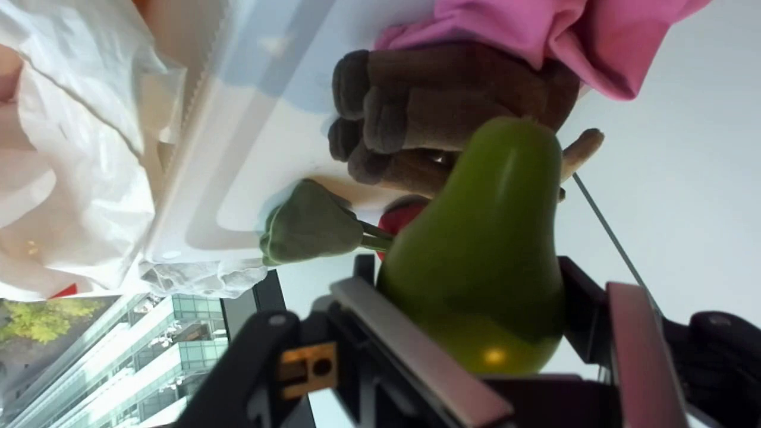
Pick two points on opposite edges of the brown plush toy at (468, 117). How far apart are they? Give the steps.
Real size ≈ 13.5 cm
Edges: (329, 129), (571, 109)
Size in pixels = √((571 - 329)² + (129 - 109)²) = 243 px
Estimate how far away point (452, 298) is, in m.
0.127
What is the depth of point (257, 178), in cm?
29.2
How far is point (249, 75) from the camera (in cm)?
20.6
